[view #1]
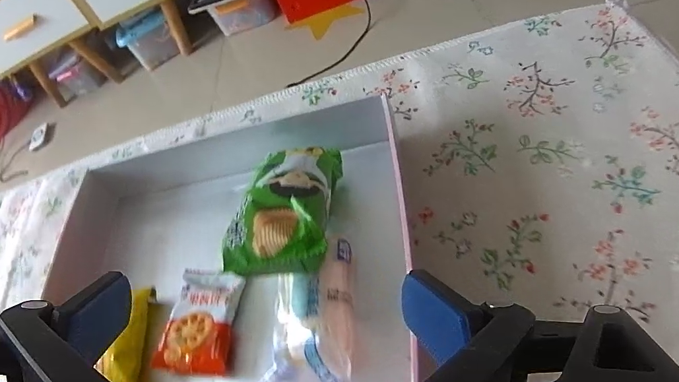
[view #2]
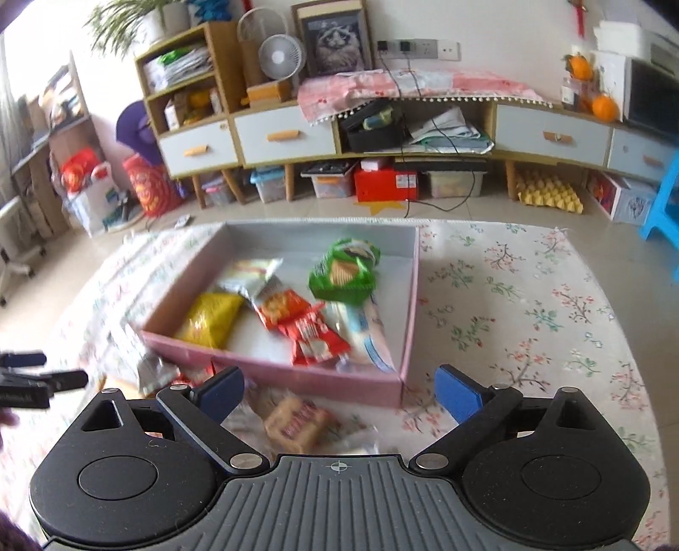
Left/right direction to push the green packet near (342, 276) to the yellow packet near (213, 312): left.
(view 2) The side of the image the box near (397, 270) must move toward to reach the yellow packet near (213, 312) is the left.
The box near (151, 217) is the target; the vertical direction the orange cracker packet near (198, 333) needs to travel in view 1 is up.
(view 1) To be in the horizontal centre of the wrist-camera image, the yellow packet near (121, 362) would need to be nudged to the right.
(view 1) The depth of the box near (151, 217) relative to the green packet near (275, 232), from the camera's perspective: farther.
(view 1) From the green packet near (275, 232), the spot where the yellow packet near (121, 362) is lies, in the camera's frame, 9.6 centimeters to the left, 9.0 centimeters down and 2.7 centimeters forward.
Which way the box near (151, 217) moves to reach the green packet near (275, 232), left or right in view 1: right.
